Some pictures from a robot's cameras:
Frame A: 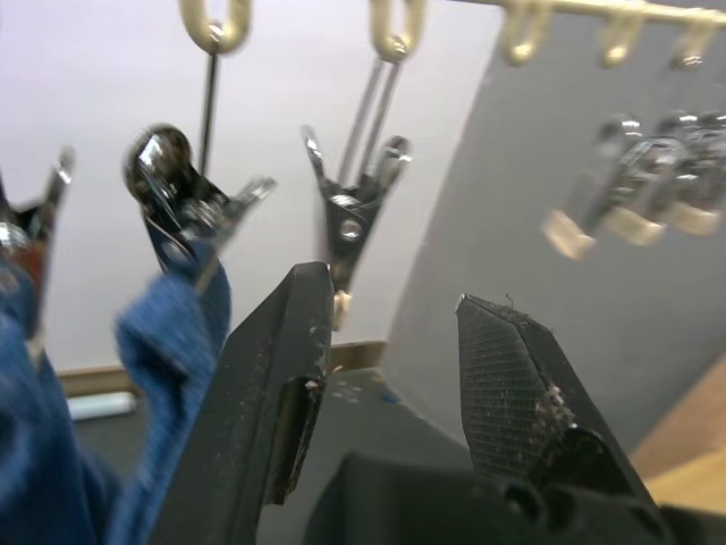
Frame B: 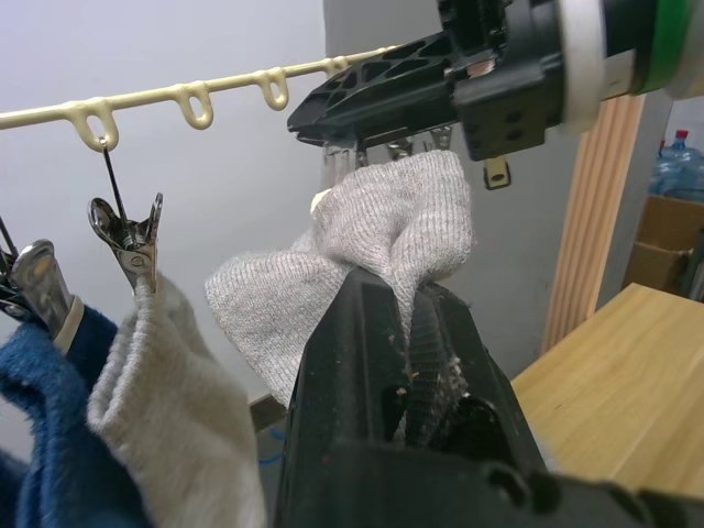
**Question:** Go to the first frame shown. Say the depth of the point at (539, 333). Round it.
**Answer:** Estimated at 3 inches.

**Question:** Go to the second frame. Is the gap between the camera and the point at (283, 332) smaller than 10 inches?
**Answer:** Yes.

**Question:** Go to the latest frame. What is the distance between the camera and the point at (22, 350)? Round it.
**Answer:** Its depth is about 5 inches.

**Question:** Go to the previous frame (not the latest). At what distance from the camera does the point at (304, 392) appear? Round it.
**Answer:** I'd say 3 inches.

